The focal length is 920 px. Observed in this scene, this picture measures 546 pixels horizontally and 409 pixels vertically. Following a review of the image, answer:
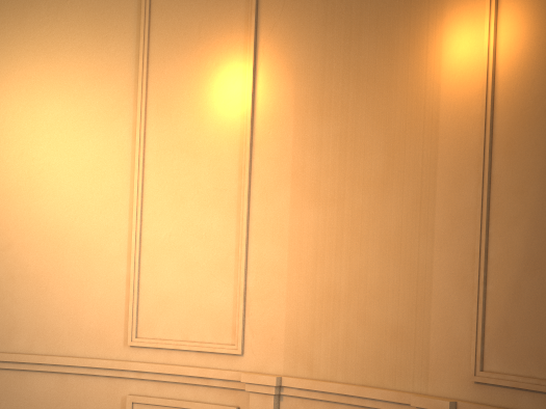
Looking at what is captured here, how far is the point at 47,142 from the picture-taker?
16.9 ft

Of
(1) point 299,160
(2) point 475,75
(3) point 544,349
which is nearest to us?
(3) point 544,349

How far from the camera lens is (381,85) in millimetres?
4207

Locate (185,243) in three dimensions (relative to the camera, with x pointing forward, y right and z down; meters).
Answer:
(4.82, -0.46, 0.20)

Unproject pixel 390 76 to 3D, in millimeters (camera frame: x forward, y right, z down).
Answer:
(4173, 515, -561)

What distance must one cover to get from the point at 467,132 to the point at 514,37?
0.40m

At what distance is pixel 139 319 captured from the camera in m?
4.89

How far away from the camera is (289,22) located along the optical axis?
4.61 meters

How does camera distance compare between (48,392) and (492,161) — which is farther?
(48,392)

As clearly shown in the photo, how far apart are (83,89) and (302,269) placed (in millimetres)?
1686

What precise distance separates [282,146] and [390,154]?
0.64 meters

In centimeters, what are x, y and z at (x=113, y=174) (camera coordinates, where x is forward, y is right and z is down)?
(503, -87, -16)

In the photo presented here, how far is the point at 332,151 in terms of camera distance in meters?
4.37

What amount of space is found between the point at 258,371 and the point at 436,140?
4.72ft

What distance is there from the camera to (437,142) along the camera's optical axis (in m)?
3.93

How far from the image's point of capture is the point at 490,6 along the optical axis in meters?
3.75

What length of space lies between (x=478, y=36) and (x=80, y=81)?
7.60ft

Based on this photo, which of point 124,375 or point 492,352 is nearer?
point 492,352

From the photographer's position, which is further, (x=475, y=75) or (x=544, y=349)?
(x=475, y=75)

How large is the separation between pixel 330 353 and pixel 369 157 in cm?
92

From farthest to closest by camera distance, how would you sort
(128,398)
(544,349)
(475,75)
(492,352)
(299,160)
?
(128,398), (299,160), (475,75), (492,352), (544,349)

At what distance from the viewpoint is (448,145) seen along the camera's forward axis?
3872 mm

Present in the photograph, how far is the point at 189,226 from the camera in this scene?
15.8 ft
